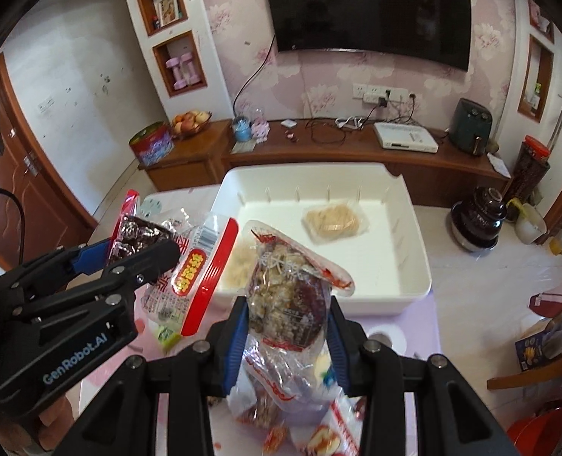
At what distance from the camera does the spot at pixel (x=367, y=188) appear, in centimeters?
~41.1 cm
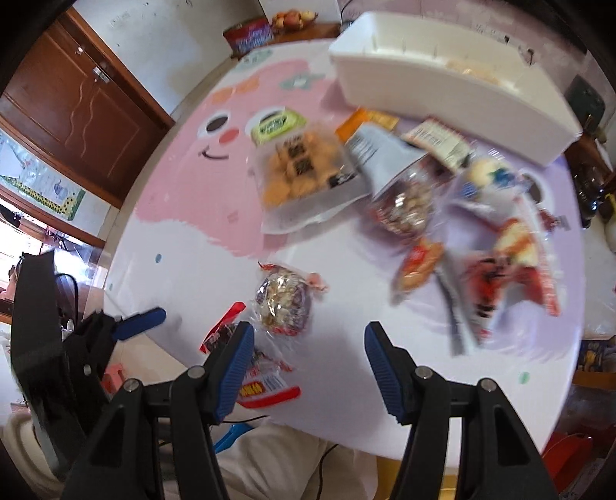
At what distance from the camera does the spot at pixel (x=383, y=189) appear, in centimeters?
~15.4 cm
